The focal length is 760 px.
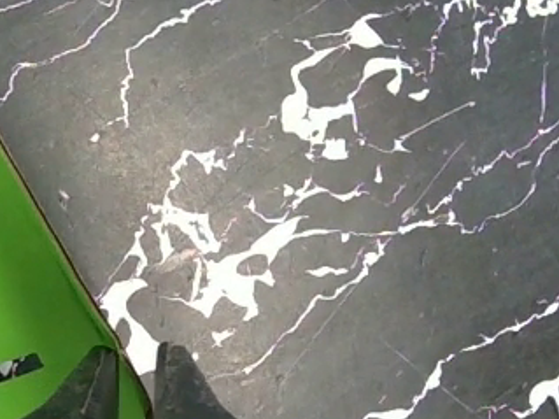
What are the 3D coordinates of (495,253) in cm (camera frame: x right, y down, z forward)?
(6.5, 1.4, 24.5)

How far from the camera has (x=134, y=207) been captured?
21.1 centimetres

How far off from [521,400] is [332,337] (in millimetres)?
68

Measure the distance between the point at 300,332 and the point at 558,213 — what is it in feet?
0.30

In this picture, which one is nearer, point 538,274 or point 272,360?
point 272,360

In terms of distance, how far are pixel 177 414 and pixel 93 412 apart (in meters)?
0.01

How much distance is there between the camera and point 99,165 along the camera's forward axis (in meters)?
0.21

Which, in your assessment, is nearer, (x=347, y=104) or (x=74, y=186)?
(x=74, y=186)

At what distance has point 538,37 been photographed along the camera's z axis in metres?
0.25

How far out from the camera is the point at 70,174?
20.6 centimetres

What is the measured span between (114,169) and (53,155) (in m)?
0.02

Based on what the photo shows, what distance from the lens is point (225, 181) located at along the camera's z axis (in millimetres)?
219

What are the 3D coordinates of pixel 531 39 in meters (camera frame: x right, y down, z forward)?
(0.075, -0.051, 0.246)

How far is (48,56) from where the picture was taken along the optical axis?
0.666ft

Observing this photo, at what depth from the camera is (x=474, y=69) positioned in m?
0.24

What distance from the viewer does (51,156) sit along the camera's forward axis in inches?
8.03

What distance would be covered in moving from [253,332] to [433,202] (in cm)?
6.7

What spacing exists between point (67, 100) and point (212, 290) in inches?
2.64

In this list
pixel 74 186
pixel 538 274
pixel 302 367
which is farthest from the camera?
pixel 538 274

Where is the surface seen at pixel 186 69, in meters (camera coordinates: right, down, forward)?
(-0.027, -0.039, 0.215)

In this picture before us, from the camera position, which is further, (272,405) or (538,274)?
(538,274)

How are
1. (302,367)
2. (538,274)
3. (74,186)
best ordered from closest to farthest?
(74,186) < (302,367) < (538,274)

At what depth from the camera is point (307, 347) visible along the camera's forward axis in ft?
0.75
